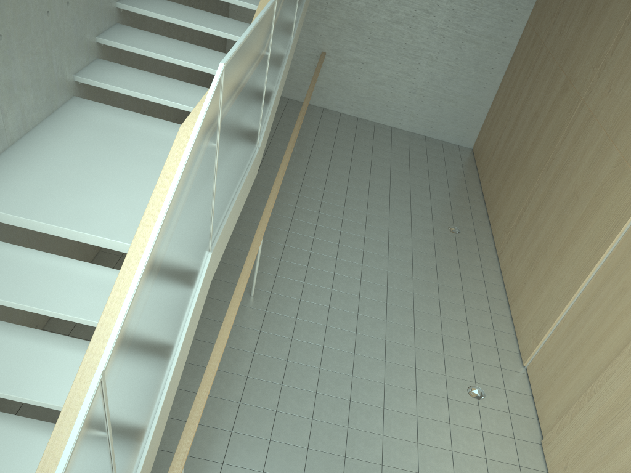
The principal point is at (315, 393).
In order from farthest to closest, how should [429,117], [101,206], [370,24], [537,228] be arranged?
[429,117]
[370,24]
[537,228]
[101,206]

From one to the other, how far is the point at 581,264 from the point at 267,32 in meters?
3.47

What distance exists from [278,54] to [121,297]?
3.11m

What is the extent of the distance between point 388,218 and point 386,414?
3.62 m

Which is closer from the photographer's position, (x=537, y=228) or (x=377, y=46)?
(x=537, y=228)

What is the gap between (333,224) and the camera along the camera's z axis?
6867 millimetres

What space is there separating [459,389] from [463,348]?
0.67 metres

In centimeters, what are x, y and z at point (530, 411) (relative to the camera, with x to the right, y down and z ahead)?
(217, 19, 527)

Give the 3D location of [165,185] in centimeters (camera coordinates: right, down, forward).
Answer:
(-68, -94, 237)

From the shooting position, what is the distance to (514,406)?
5.28 metres

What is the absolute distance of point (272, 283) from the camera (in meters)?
5.76

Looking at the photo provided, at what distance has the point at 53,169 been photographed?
3473 mm

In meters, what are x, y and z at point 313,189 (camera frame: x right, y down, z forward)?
(-0.02, -2.88, 7.39)

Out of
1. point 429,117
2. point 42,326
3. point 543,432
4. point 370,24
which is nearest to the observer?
point 42,326

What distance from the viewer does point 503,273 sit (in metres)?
6.87

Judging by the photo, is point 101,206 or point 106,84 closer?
point 101,206

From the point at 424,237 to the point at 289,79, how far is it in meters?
4.45

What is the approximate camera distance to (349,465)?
4347 millimetres

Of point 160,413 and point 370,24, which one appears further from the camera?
point 370,24

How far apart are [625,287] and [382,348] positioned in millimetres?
2201

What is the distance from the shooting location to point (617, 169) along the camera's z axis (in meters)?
4.78

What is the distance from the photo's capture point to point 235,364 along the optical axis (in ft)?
15.9

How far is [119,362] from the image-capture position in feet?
6.12
